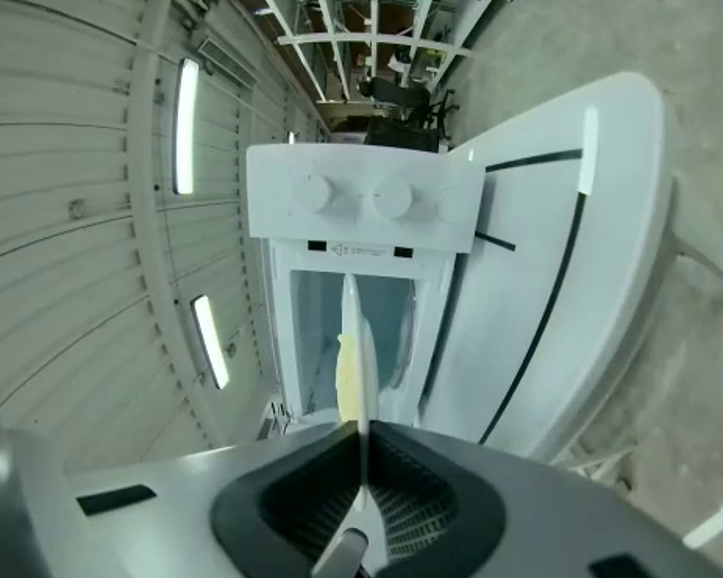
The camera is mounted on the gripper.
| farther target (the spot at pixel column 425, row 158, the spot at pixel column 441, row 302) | the spot at pixel column 441, row 302 |
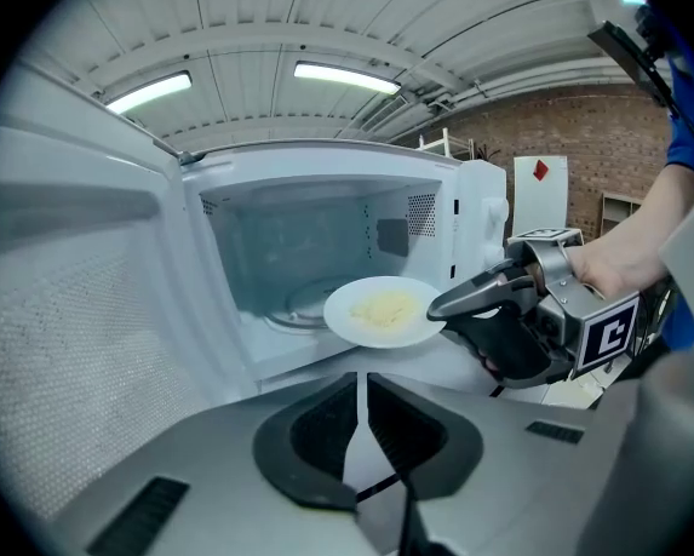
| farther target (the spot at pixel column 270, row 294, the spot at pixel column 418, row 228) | the spot at pixel column 270, row 294 |
